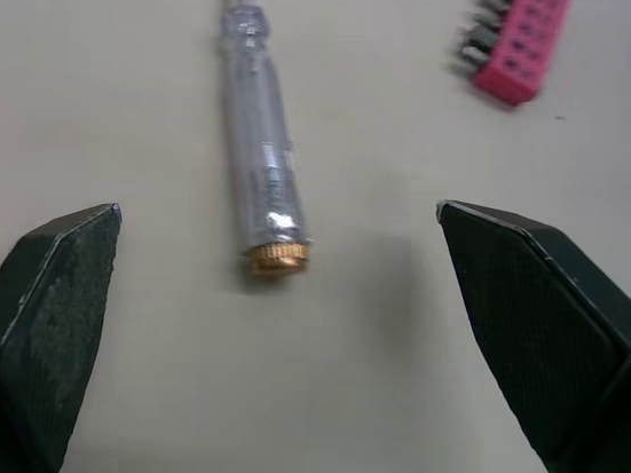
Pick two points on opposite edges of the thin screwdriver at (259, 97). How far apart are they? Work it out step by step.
Actual size ≈ 1.5 cm
Edges: (228, 104), (280, 94)
Size in the image = √((280 − 228)² + (104 − 94)²) = 53 px
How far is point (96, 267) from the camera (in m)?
0.084
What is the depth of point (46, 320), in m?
0.063
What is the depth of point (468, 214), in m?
0.088
